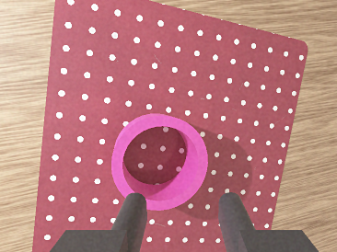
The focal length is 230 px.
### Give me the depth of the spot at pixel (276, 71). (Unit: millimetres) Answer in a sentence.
Seen from the camera, the spot at pixel (276, 71) lies at a depth of 293 millimetres.

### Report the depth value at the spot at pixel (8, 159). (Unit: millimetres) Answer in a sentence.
Seen from the camera, the spot at pixel (8, 159) lies at a depth of 249 millimetres.

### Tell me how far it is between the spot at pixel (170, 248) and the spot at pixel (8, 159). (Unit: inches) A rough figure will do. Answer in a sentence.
Measured point to point, the spot at pixel (170, 248) and the spot at pixel (8, 159) are 8 inches apart.

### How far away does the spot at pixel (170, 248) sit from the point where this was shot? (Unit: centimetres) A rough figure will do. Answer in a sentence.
The depth of the spot at pixel (170, 248) is 29 centimetres.

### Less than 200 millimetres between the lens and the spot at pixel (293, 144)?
No.

